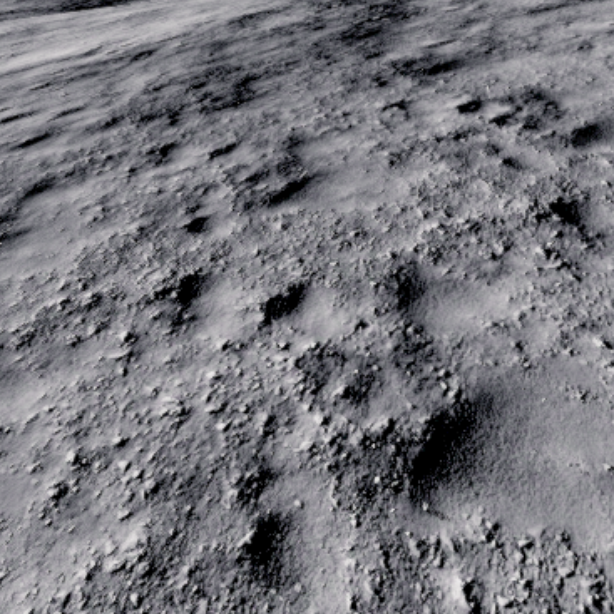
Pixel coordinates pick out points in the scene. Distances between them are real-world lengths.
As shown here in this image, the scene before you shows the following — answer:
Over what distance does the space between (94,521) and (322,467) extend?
5.00ft

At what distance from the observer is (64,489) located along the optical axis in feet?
11.9

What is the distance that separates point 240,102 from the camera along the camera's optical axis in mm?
10186

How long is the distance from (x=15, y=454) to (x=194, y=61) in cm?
1229

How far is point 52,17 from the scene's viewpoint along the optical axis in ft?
87.9

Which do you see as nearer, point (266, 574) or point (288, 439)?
point (266, 574)

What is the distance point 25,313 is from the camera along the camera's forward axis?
518 centimetres

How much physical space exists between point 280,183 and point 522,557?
17.0ft

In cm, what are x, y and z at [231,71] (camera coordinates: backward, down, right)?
(-1221, -566, -181)

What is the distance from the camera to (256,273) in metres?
5.54

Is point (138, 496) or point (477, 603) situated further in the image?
point (138, 496)

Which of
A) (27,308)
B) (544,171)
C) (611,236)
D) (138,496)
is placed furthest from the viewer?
(544,171)

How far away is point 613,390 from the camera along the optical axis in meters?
4.22

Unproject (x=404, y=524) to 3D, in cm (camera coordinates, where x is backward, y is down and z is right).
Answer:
(-345, 127, 55)

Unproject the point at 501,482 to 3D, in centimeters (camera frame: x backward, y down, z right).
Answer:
(-366, 107, 117)

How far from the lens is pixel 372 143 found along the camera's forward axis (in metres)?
8.06

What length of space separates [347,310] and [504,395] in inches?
57.4

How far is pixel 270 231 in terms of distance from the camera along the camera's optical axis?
6191mm

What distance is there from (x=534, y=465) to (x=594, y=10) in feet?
47.0

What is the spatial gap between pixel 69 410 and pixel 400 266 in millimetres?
3362

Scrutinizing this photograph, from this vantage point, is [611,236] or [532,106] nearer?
[611,236]

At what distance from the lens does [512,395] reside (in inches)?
165

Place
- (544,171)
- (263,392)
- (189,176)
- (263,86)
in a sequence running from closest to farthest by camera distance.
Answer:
(263,392) → (544,171) → (189,176) → (263,86)
